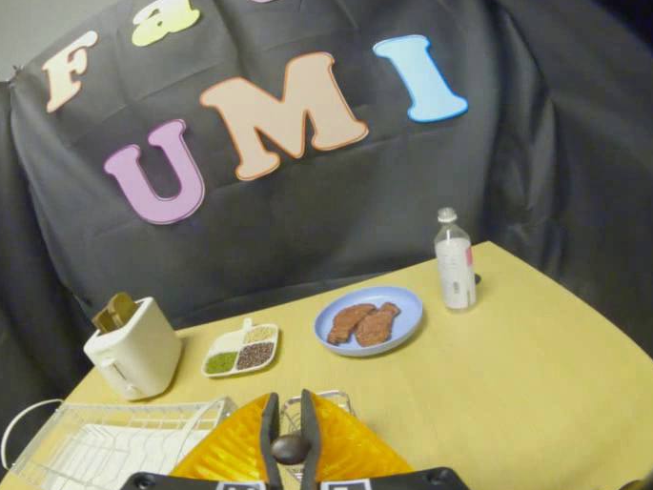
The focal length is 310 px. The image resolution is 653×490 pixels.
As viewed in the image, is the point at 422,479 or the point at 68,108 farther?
the point at 68,108

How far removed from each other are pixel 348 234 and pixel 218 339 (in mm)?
440

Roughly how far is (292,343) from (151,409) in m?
0.296

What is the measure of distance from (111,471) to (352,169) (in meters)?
0.891

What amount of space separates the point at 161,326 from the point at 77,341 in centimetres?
53.3

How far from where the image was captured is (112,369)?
427mm

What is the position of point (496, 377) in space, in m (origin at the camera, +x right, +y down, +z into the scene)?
(0.233, 0.192, 0.334)

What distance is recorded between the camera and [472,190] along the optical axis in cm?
71.6

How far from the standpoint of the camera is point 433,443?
272 millimetres

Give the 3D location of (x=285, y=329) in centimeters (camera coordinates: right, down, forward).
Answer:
(-8.3, 19.9, 61.9)

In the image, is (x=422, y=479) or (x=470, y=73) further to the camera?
(x=470, y=73)

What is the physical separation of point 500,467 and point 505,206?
2.291ft

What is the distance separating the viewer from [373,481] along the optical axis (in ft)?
0.199

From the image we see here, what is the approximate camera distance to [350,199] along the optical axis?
78.5 cm

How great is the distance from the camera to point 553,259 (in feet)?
2.398

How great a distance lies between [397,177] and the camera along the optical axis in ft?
2.459

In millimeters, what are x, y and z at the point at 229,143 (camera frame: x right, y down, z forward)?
(-243, -309, 746)

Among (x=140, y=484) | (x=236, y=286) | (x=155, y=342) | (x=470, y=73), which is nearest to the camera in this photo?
(x=140, y=484)

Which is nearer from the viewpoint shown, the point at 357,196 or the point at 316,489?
the point at 316,489

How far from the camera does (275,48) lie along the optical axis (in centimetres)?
65.4

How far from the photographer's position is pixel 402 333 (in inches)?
19.13

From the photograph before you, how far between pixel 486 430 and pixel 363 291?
0.405m

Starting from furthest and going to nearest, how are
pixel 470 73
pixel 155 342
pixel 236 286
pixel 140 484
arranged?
pixel 236 286
pixel 470 73
pixel 155 342
pixel 140 484
